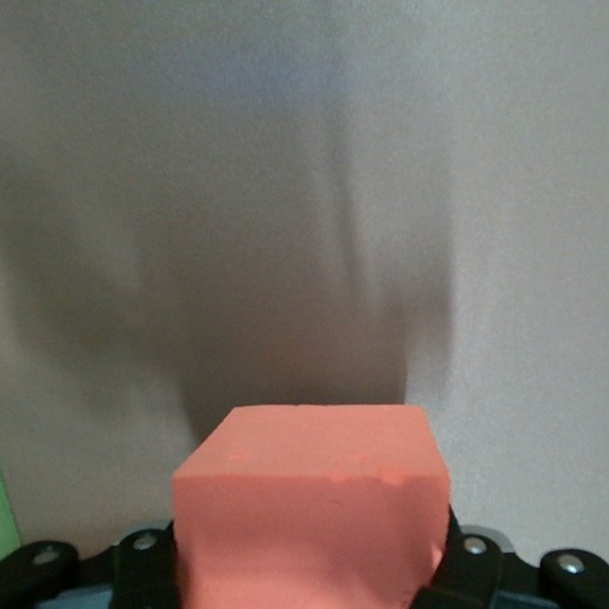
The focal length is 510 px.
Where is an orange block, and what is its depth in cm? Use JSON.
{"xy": [313, 508], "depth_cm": 11.1}
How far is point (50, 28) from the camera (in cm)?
14.5
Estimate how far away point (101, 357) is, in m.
0.17
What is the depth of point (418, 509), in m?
0.11
